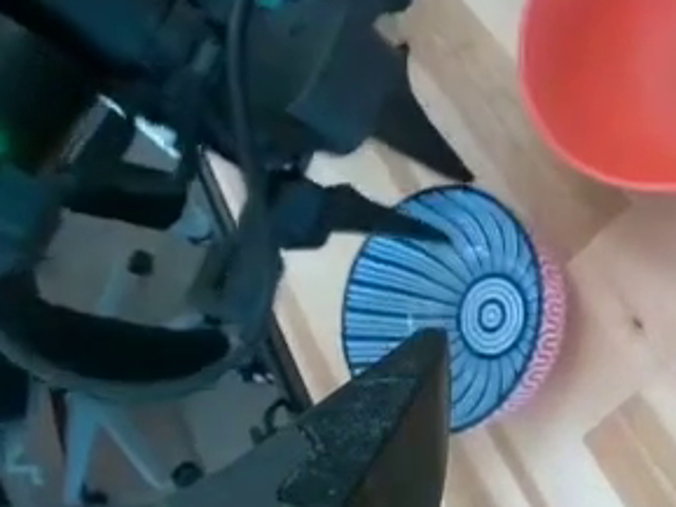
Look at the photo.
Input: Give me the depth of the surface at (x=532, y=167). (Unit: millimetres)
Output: 406 millimetres
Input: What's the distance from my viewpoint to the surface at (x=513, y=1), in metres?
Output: 0.437 metres
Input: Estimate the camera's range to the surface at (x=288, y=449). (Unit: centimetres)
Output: 7.2 centimetres
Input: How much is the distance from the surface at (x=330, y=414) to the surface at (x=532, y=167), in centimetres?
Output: 35.1 centimetres
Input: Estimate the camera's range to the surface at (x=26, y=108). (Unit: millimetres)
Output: 266 millimetres
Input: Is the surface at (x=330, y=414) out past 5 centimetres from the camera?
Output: yep
